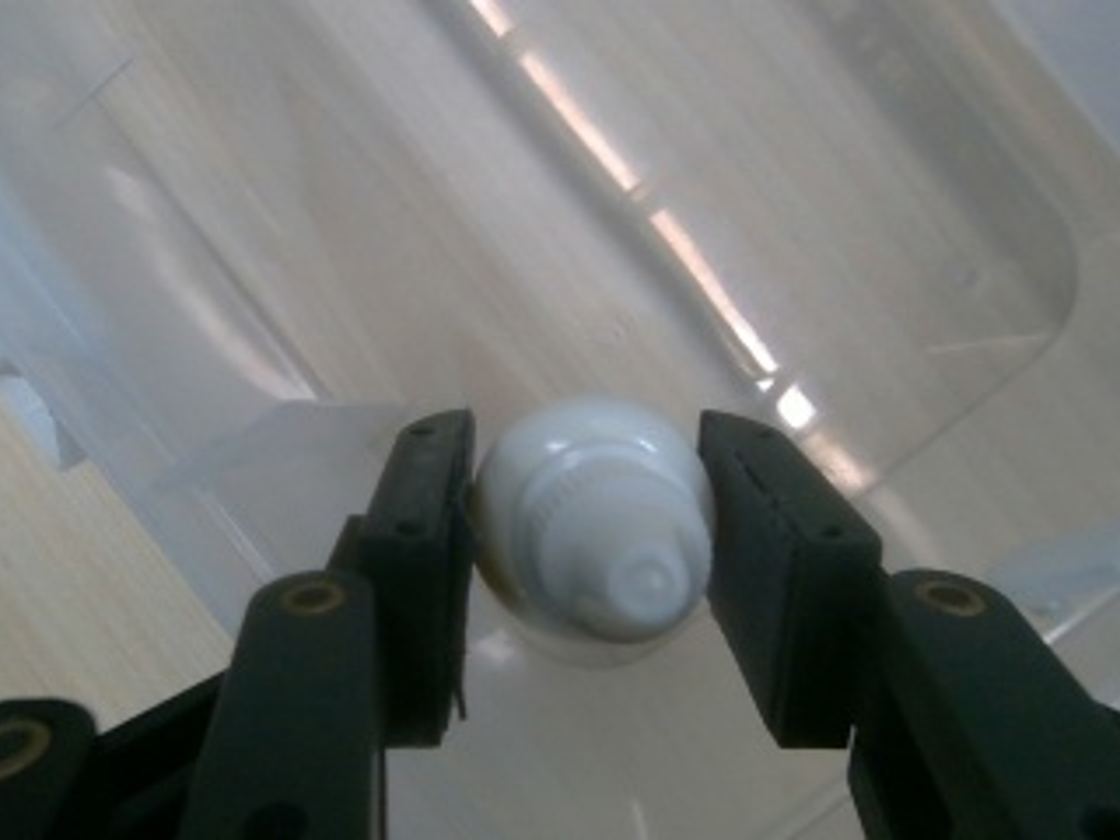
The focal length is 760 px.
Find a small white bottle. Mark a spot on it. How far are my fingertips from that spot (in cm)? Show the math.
Where the fingertips would meet: at (572, 478), depth ≈ 11.2 cm
Small white bottle: at (593, 509), depth ≈ 8.1 cm
Forward = object depth - fingertip depth = 8.1 - 11.2 = -3.1 cm
Right of the fingertips ≈ 0.0 cm
Down from the fingertips ≈ 0.1 cm
Straight-line distance = √(forward² + right² + down²) = √((-3.1)² + 0.0² + 0.1²) = 3.1 cm
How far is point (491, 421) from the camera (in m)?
0.205
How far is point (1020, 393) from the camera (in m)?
0.198
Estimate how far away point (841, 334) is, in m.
0.199
